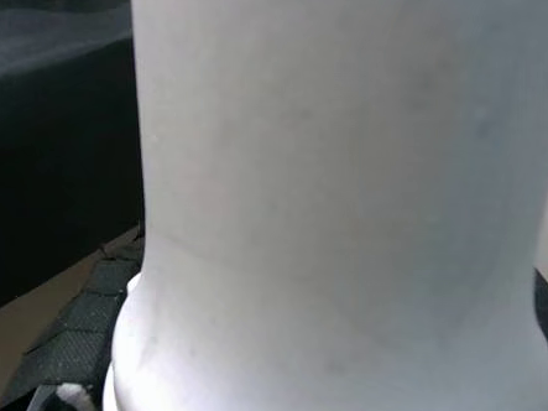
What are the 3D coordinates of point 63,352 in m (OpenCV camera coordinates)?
(-0.027, 0.019, 0.065)

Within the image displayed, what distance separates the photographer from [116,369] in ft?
0.203

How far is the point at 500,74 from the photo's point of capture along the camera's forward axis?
0.163 feet

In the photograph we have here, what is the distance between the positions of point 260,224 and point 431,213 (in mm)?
18

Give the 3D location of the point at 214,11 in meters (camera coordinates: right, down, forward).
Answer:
(-0.006, -0.019, 0.049)

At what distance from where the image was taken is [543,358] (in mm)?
65

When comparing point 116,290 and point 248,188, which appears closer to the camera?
point 248,188

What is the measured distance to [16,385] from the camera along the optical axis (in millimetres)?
61

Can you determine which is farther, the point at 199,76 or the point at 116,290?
the point at 116,290

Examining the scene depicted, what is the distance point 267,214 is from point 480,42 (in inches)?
1.05

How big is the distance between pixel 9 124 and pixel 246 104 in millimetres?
166

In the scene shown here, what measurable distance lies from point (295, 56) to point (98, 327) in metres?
0.045

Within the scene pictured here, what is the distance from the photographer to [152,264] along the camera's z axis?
0.061 m

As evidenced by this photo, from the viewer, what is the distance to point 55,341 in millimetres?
66

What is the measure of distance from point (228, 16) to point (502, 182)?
3.4 centimetres

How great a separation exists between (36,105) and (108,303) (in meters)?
0.147

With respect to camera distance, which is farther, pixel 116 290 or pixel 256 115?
pixel 116 290

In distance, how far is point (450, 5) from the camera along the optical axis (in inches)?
1.81

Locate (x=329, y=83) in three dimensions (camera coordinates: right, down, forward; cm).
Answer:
(0.5, -1.2, 4.8)

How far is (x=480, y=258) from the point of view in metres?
0.058

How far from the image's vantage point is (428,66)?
48 millimetres
